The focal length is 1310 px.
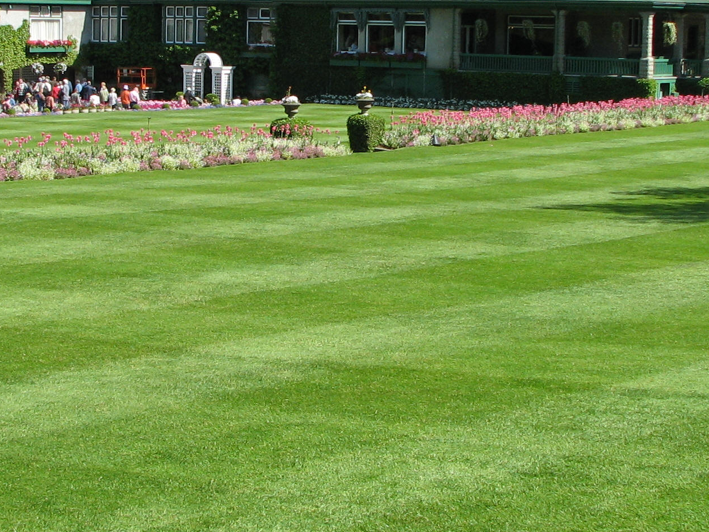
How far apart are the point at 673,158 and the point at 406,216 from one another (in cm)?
1137

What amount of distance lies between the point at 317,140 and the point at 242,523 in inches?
1010

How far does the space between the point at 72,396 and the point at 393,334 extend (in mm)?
3379

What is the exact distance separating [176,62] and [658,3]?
80.6 feet

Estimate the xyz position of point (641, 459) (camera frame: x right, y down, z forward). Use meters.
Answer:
(1.90, 1.28, 8.94)

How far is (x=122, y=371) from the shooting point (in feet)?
36.3

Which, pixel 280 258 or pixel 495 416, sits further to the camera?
pixel 280 258

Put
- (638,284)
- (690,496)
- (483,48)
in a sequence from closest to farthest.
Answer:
(690,496)
(638,284)
(483,48)

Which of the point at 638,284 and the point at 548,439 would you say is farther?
the point at 638,284

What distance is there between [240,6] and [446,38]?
38.9 ft

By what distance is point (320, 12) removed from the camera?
59.9m

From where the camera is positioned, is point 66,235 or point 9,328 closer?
point 9,328

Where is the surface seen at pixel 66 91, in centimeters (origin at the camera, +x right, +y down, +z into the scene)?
(-1201, -725, 5366)

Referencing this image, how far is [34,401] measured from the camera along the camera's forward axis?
10185 mm

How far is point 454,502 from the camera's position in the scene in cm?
812

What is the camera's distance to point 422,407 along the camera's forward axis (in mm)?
10130

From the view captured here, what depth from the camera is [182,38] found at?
6450 cm

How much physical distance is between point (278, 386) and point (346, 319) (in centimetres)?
245

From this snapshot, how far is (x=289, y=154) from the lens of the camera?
30.2 m

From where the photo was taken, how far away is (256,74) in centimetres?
6316

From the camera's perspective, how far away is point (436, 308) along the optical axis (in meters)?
13.6

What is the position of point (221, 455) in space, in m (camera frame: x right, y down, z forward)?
(-0.90, 1.28, 8.98)

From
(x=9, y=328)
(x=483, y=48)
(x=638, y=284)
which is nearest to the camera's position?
(x=9, y=328)
